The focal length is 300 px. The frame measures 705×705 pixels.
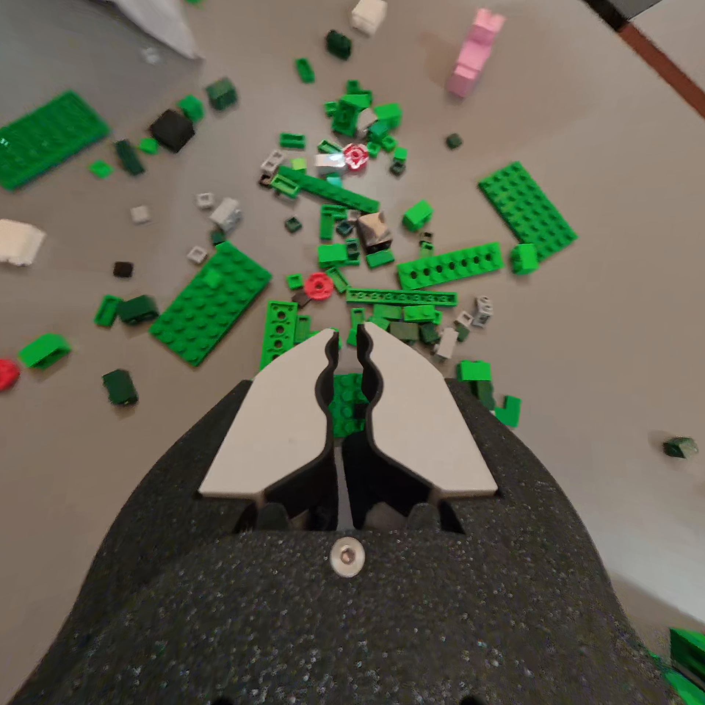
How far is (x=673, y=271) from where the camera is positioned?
19.1 cm

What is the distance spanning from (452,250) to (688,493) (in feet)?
0.623

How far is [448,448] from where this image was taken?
0.073 m

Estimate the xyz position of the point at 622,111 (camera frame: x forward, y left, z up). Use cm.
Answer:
(21.2, -19.4, 17.3)

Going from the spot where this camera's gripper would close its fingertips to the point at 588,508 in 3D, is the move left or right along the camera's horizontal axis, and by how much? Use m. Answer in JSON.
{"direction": "right", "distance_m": 0.129}

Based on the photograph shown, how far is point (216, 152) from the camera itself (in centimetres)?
18.3

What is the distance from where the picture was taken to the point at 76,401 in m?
0.150

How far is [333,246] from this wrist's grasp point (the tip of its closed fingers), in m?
0.058

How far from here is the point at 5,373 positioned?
147mm

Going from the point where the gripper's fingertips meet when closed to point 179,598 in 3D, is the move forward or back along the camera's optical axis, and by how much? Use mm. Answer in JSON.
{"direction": "back", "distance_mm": 99}

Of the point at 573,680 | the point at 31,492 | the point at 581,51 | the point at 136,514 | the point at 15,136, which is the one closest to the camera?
the point at 573,680

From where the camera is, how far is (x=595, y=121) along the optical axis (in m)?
0.209

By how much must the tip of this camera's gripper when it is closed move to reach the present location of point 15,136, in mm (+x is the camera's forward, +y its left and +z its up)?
(25, 191, 114)

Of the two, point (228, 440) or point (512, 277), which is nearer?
point (228, 440)

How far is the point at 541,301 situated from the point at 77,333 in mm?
263

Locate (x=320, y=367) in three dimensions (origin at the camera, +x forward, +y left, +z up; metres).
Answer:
(0.101, 0.011, -0.005)

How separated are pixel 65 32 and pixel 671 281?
42.0cm

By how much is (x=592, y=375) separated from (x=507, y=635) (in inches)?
7.09

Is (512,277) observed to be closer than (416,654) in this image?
No

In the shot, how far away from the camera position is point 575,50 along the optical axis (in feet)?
0.722

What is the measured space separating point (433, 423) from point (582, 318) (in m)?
0.161

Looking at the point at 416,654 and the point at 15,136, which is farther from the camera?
the point at 15,136

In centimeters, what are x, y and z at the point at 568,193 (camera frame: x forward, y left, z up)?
(19.7, -14.3, 10.6)

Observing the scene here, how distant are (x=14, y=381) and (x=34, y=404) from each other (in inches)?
0.62

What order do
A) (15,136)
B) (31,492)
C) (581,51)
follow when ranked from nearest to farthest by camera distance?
(31,492), (15,136), (581,51)

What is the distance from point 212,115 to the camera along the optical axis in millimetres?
187

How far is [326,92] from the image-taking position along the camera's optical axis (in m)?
0.197
